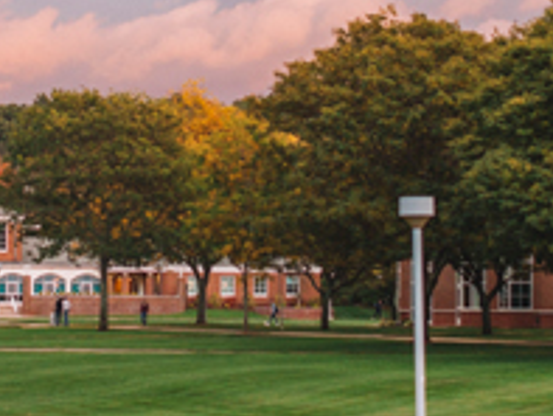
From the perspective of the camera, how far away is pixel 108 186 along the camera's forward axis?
68.1 meters

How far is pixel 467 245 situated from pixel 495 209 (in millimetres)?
8100

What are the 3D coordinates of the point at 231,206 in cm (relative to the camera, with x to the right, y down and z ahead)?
(-204, -6, 6619)

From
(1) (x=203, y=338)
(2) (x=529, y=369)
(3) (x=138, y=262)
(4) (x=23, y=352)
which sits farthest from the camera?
(3) (x=138, y=262)

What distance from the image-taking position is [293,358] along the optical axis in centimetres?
4388

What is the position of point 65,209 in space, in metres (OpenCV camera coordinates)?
(-9.91, 0.07, 68.28)

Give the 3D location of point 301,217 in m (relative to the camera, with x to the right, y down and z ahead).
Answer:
(0.91, 0.36, 54.25)

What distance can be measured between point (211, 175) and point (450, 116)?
1914 centimetres

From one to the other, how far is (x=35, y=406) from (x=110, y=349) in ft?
60.9

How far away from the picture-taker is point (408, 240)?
52502mm

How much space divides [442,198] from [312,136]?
690 cm

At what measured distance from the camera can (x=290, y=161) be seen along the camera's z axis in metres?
59.4

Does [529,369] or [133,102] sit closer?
[529,369]

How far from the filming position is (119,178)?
6849cm

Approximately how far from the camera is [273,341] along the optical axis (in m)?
57.7

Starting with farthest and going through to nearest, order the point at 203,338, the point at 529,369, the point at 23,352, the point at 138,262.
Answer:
the point at 138,262 > the point at 203,338 > the point at 23,352 > the point at 529,369

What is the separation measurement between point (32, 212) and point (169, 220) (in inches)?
269

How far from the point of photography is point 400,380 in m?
34.8

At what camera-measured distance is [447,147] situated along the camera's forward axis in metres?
51.9

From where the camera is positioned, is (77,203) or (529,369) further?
(77,203)

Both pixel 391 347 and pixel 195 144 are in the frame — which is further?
pixel 195 144

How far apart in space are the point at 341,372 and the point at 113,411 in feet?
32.8

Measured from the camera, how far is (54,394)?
106 ft
